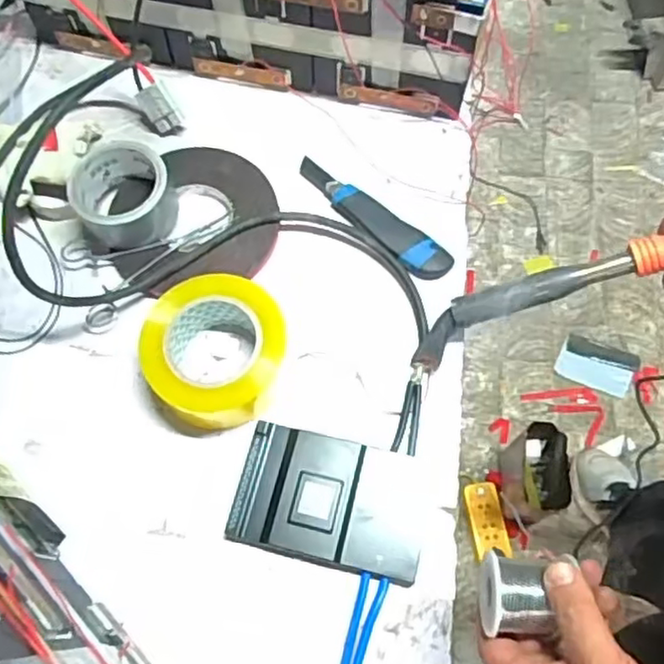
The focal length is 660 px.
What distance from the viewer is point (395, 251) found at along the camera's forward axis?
64.4cm

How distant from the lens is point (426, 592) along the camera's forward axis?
54.2cm

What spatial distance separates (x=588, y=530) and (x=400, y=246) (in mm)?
842

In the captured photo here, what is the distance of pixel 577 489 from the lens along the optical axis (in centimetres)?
124.3

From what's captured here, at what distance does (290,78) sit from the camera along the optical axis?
0.728 m

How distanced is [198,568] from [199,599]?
0.024 metres

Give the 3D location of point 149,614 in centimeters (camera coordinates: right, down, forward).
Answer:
(-14.8, 22.9, 53.6)

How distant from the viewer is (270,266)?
0.663 m

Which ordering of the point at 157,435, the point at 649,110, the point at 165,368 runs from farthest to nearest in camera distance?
the point at 649,110
the point at 157,435
the point at 165,368

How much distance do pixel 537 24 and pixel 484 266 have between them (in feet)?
2.405

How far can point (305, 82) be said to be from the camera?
0.730 m

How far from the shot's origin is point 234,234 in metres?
0.660

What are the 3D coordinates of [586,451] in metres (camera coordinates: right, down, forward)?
(0.489, 0.230, 1.270)

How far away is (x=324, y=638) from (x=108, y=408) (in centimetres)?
27.9

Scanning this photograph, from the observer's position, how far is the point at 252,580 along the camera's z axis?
0.551 meters

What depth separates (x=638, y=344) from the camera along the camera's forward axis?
138.6cm

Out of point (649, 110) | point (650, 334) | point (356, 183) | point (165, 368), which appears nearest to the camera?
point (165, 368)

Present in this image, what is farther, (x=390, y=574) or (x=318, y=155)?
(x=318, y=155)

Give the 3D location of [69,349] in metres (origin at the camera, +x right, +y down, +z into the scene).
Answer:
(-0.250, 0.016, 0.629)

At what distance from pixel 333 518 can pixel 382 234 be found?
276mm

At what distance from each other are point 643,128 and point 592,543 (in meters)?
0.993

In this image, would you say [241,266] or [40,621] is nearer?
[40,621]

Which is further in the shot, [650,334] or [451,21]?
[650,334]
